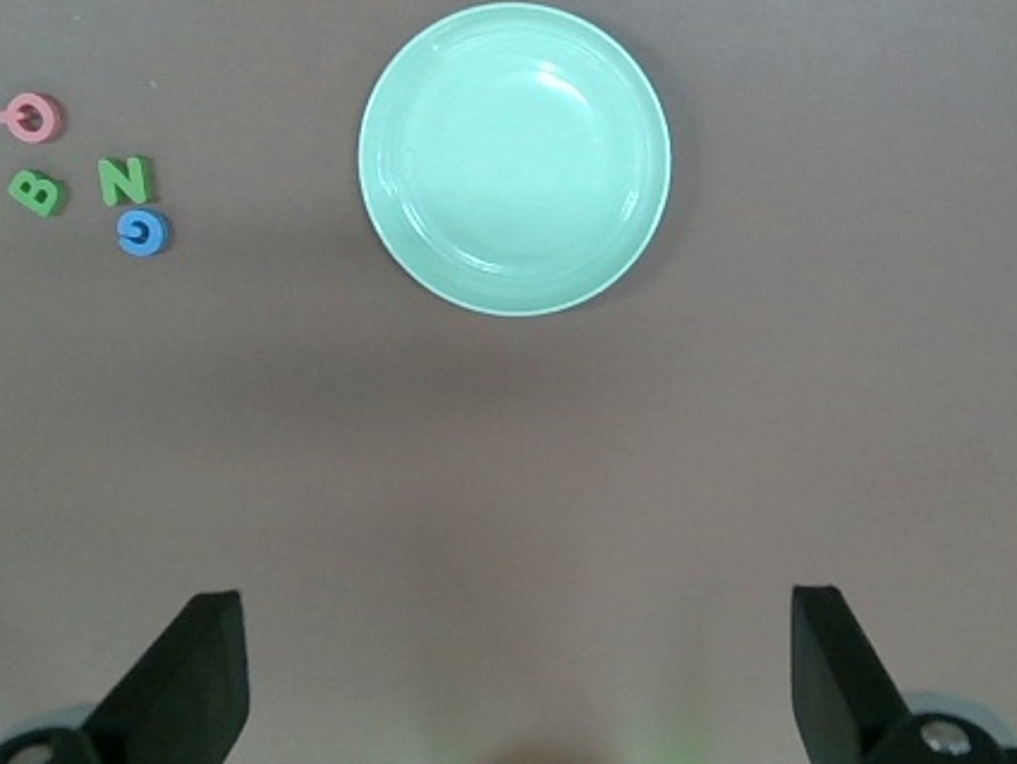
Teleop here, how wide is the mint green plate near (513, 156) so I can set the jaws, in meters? Just about 0.196 meters.
